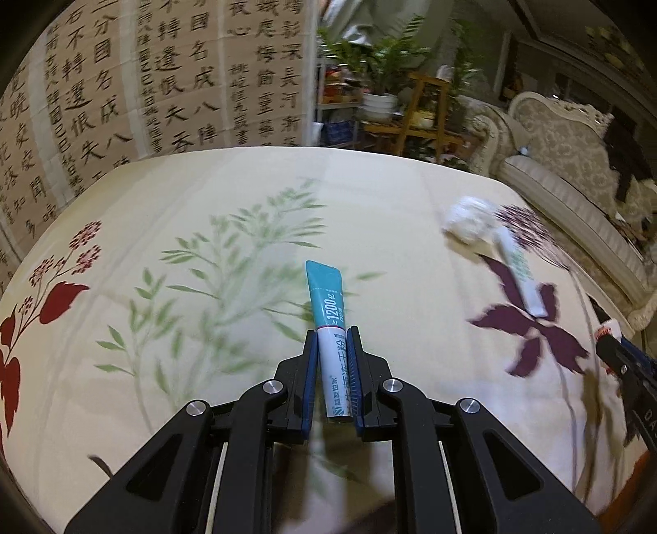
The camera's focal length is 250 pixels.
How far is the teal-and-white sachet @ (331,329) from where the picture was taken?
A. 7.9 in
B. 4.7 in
B.
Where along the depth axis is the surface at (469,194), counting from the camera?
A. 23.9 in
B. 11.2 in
B.
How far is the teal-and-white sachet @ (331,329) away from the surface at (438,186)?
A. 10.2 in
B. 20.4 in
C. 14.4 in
A.
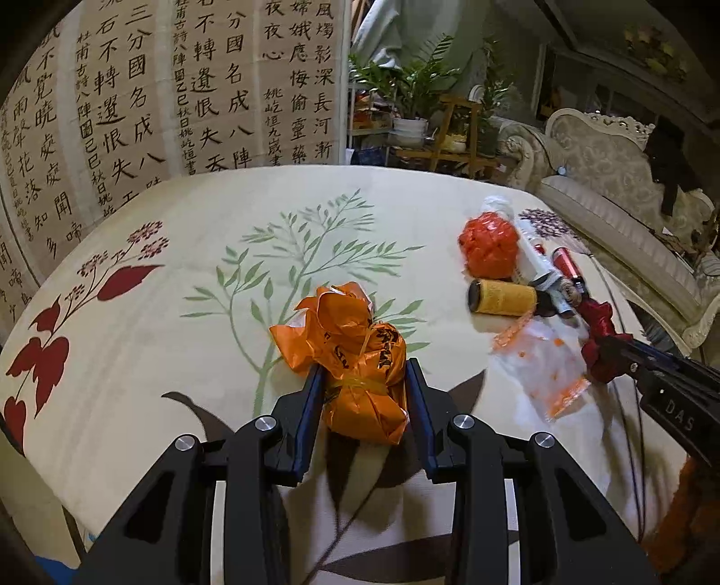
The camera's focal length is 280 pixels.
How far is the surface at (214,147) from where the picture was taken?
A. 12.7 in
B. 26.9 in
B.
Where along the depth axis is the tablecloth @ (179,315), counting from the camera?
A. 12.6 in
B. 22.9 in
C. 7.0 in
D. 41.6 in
C.
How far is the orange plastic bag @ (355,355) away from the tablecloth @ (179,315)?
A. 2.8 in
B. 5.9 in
B.
